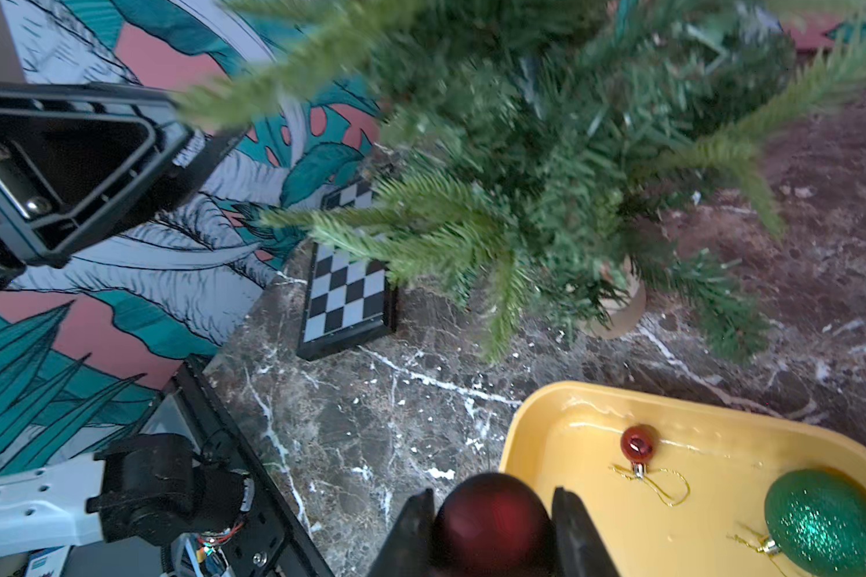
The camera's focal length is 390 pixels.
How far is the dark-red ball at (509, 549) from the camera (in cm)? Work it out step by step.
Physical size ≈ 2.4 cm
Opposite edges: (433, 549), (553, 549)
Apparent size = 553 − 433 = 120 px
Distance = focal length × physical size ÷ apparent size = 390 × 2.4 ÷ 120 = 7.8 cm
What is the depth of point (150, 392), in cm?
64.4
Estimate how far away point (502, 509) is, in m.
0.077
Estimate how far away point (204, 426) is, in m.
0.567
